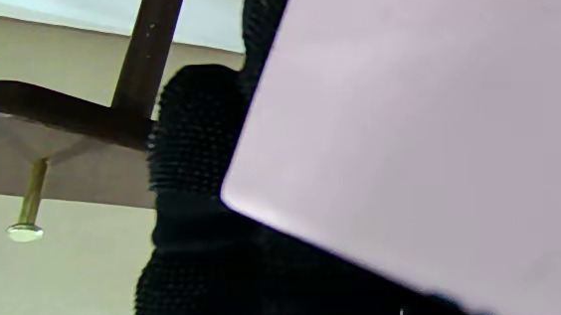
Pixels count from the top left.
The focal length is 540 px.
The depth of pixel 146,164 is 21.9 cm.
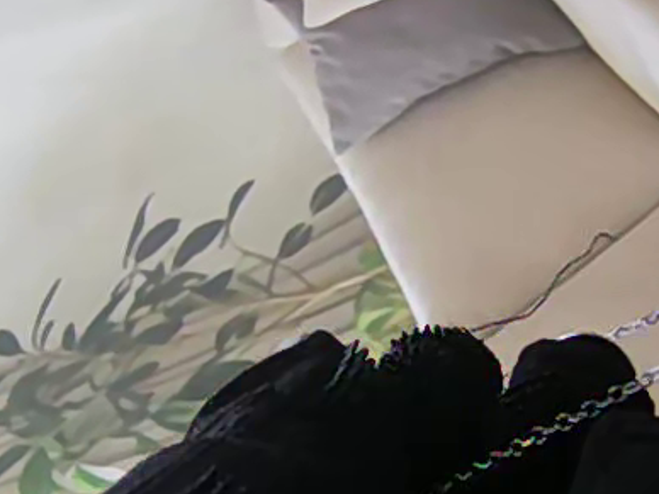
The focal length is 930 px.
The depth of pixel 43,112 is 86.8 cm.
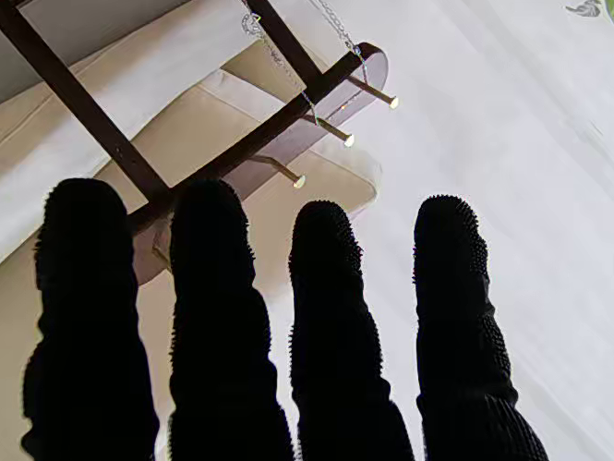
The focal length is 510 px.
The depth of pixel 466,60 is 64.5 cm.
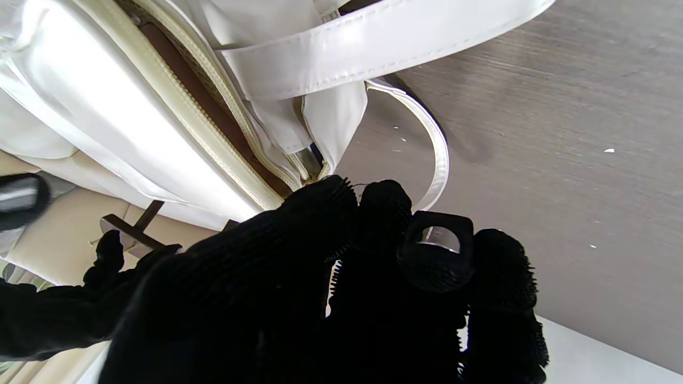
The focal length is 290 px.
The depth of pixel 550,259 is 29.3 cm.
